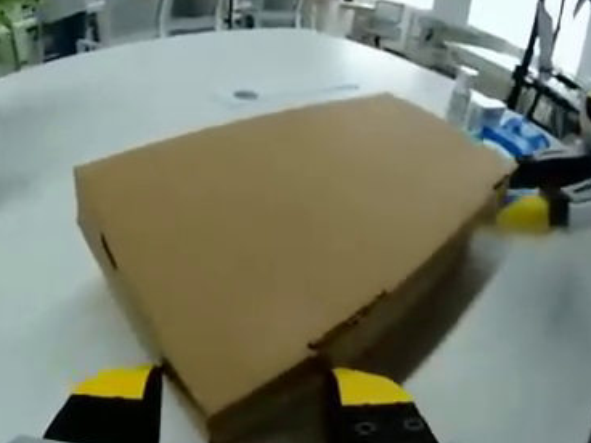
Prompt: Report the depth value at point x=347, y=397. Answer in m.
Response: 0.093

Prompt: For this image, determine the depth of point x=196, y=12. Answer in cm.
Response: 212.0

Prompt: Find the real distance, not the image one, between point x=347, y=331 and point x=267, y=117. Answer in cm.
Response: 16.1

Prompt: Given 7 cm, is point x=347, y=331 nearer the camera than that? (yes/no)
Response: No

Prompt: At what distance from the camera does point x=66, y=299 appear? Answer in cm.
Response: 19.6

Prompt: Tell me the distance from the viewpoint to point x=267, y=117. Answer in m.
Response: 0.229

